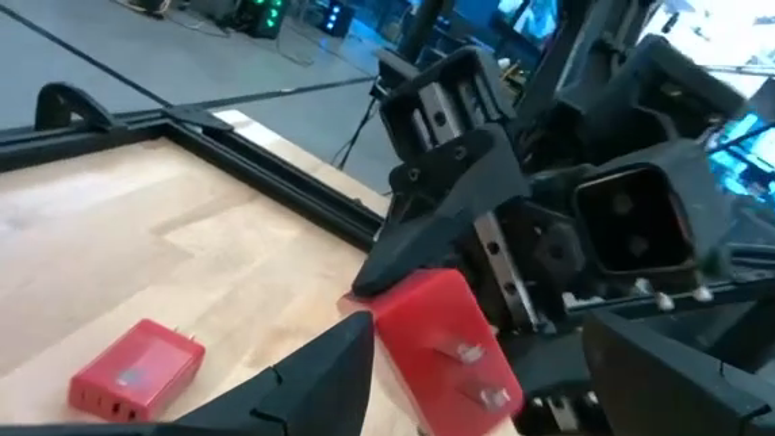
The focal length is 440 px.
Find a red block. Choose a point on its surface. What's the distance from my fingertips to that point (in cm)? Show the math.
Where the fingertips would meet: at (477, 325), depth ≈ 11.0 cm
Red block: at (139, 374), depth ≈ 25.4 cm
Ahead = object depth - fingertip depth = 25.4 - 11.0 = 14.4 cm
Right of the fingertips ≈ -18.4 cm
Down from the fingertips ≈ 5.5 cm
Distance = sqrt(ahead^2 + right^2 + down^2) = sqrt(14.4^2 + (-18.4)^2 + 5.5^2) = 24.0 cm
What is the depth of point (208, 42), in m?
3.691
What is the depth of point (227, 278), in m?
0.391
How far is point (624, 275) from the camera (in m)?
0.187
